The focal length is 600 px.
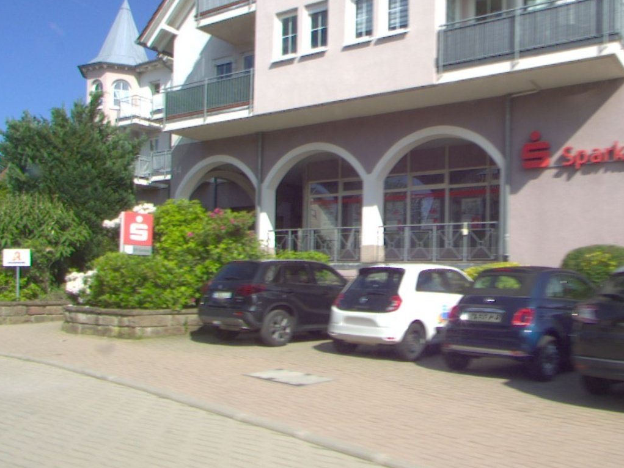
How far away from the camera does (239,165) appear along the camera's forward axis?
64.0ft

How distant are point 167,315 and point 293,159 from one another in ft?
22.6

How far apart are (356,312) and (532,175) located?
6156mm

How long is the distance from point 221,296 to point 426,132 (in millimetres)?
6897

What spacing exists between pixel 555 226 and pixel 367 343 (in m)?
5.94

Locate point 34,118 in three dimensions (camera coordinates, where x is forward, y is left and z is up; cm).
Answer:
(2137, 886, 358)

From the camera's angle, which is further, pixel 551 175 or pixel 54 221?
pixel 54 221

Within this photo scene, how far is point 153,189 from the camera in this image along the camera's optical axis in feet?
106

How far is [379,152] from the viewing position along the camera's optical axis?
16.1 m

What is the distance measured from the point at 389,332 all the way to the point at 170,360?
11.7ft

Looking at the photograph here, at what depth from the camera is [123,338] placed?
41.6ft

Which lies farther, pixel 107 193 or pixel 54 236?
pixel 107 193

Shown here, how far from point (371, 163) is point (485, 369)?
8.59m

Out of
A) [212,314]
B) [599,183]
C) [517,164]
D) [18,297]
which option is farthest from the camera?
[18,297]

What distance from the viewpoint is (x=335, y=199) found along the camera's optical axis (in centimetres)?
1982

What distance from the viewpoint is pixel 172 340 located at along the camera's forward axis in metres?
12.4

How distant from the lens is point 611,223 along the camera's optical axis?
1208 centimetres

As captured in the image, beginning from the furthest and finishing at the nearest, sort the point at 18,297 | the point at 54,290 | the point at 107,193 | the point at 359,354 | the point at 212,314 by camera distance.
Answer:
the point at 107,193 → the point at 54,290 → the point at 18,297 → the point at 212,314 → the point at 359,354

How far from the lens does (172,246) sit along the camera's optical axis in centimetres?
1471

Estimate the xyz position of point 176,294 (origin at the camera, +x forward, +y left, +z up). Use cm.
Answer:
(1297, 275, -123)

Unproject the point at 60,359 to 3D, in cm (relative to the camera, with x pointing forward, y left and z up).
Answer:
(1008, 387, -191)

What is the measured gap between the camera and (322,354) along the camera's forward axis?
10259 millimetres

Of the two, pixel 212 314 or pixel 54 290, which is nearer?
pixel 212 314
